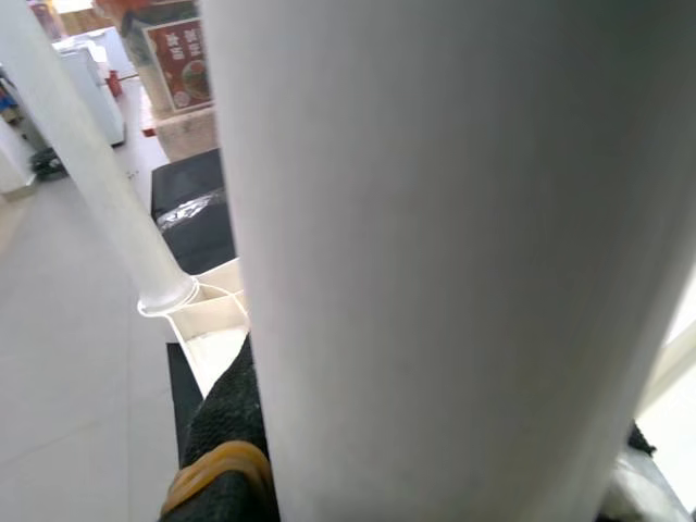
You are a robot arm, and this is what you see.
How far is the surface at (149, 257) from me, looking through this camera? 0.305 m
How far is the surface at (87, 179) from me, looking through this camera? 0.264 m
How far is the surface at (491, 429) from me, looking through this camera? 0.057 m
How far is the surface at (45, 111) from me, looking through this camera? 0.241 m
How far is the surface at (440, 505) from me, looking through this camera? 0.063 m
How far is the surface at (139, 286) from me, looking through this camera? 0.312 m
